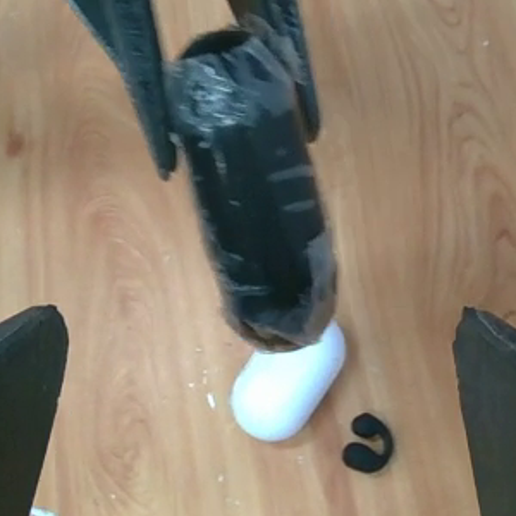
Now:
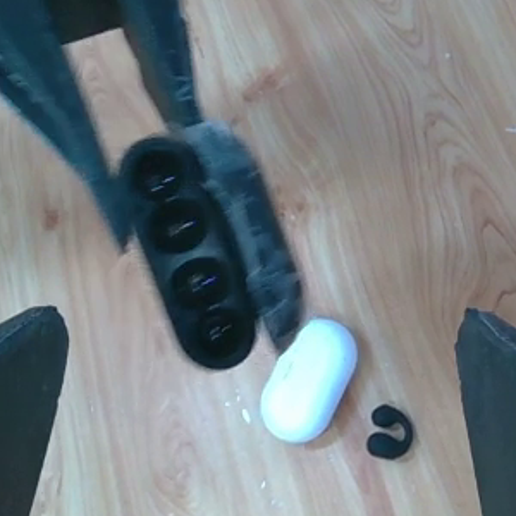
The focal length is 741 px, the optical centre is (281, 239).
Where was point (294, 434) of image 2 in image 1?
[264, 430]
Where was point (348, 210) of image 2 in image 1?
[354, 194]
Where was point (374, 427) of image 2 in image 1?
[352, 436]
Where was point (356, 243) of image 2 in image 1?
[359, 231]
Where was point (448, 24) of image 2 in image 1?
[491, 9]
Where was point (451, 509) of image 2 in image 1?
out of view
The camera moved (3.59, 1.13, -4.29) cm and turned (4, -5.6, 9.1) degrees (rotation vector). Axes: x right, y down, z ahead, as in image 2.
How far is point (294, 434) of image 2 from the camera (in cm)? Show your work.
Same point in image 1: (264, 430)
Lens distortion: small
With the camera's turn undone = (264, 430) rotated by (-4, 5.6, -9.1) degrees = (372, 482)
Shift in x = 372 - 294 = 78 px
Pixels from centre = 372 - 281 = 91 px
Depth = (focal length * move right - pixels from centre * move ahead) / shift = (741 * 3.59 - 91 * (-4.29)) / 78 = (2660.19 - (-390.39)) / 78 = 3050.58 / 78 = 39.1 cm
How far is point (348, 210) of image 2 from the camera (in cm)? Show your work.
Same point in image 1: (354, 194)
Lens distortion: small
With the camera's turn undone = (354, 194) rotated by (-4, 5.6, -9.1) degrees = (423, 228)
Shift in x = 423 - 348 = 75 px
Pixels from centre = 423 - 281 = 142 px
Depth = (focal length * move right - pixels from centre * move ahead) / shift = (741 * 3.59 - 142 * (-4.29)) / 75 = (2660.19 - (-609.18)) / 75 = 3269.37 / 75 = 43.6 cm
